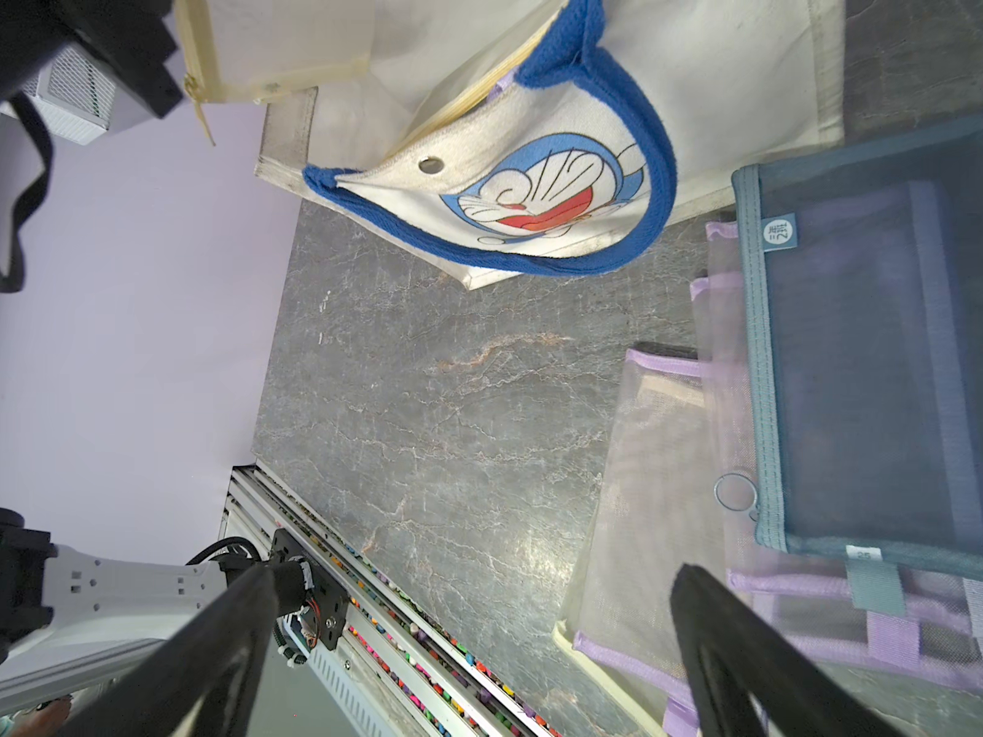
Must the jaws be moved left so they line up with the small square label at [859, 554]? True or false? false
Tell me how much farther the gripper must advance to line up with the small square label at [859, 554]. Tell me briefly. That'd be 10.1cm.
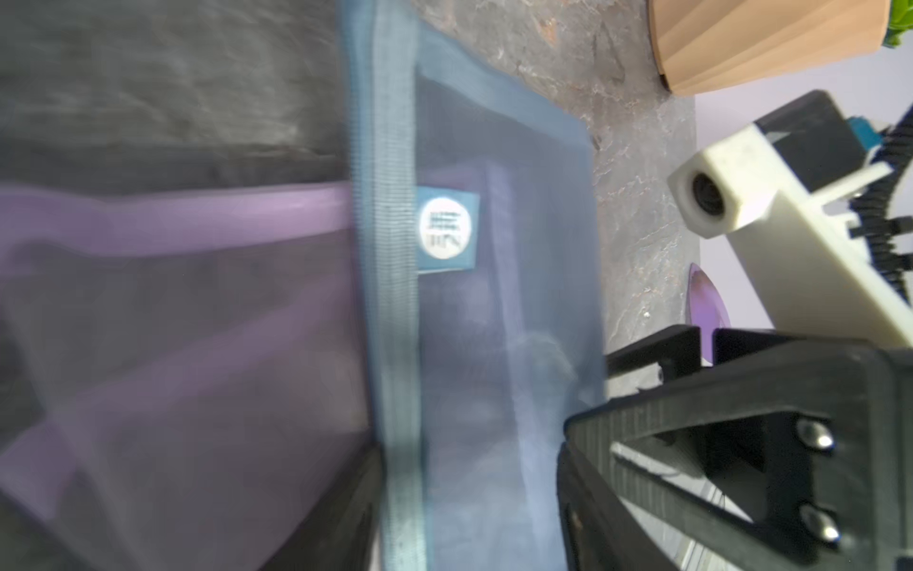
Tell me how much farther the gripper must advance to line up with the round pale badge. Tell me briefly. That'd be 4.4cm.
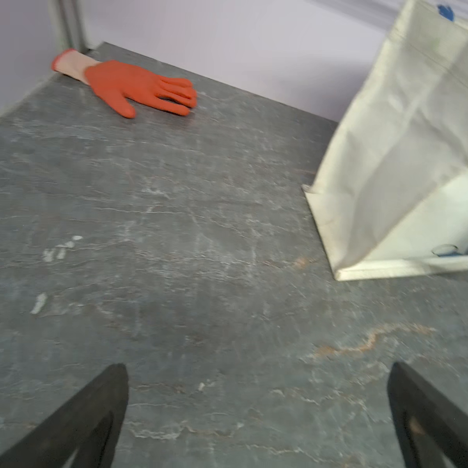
Tell me how much farther the gripper must advance to line up with the canvas bag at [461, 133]. Tell me briefly. That'd be 16.1cm.
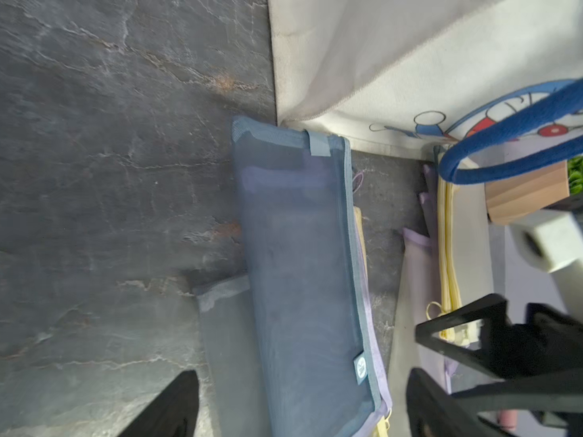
Tell me how much farther the gripper must advance to line up with the canvas bag at [396, 75]. Tell me briefly. That'd be 12.9cm.
